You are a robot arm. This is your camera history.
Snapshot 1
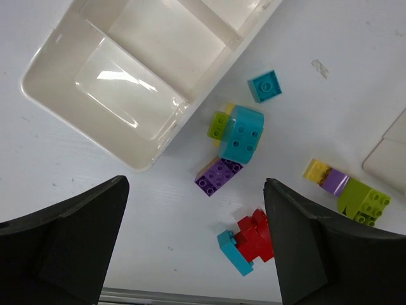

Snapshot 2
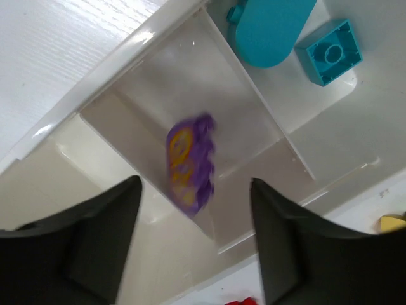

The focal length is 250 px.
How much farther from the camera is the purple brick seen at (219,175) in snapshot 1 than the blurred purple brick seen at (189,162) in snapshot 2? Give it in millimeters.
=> 169 mm
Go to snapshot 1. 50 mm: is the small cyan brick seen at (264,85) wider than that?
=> Nope
